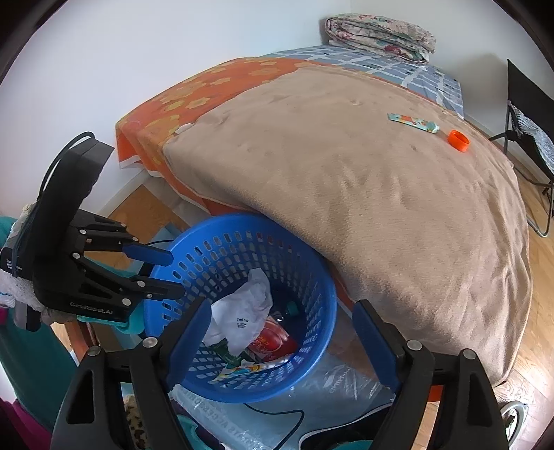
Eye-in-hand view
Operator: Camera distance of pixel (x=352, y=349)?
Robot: 398 millimetres
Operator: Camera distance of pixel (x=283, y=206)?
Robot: 241 millimetres
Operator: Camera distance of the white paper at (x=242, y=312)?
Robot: 320 millimetres
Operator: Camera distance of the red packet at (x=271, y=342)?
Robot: 375 millimetres
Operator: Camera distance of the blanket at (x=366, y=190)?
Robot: 239 millimetres
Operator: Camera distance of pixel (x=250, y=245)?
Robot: 362 millimetres
